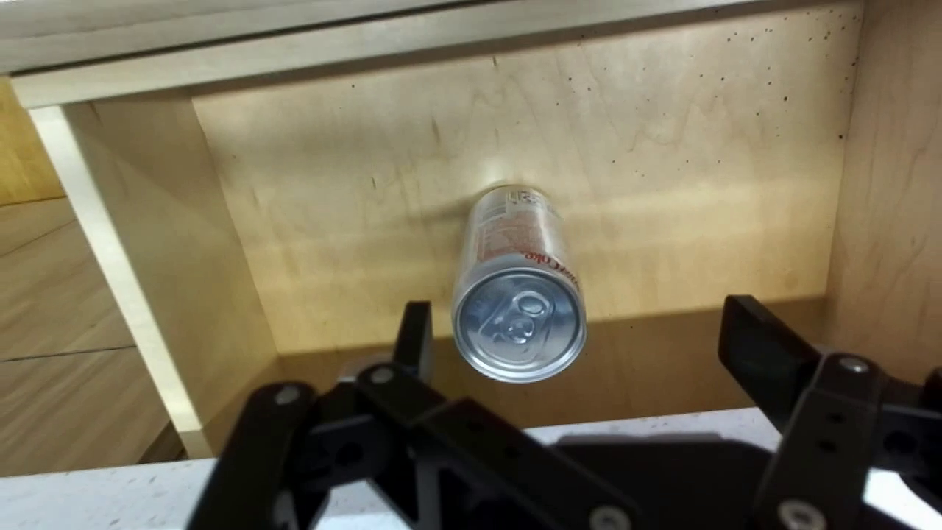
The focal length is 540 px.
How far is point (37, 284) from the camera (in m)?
0.54
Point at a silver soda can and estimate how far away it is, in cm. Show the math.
Pixel: (518, 308)
Edges: (453, 301), (570, 269)
Apparent span = sqrt((570 - 453)^2 + (301 - 269)^2) = 121 px
True span ≈ 4.8 cm
Distance from the camera = focal length * true span / apparent span = 540 * 4.8 / 121 = 21.4 cm
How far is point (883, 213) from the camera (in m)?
0.26
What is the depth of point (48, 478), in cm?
22.5
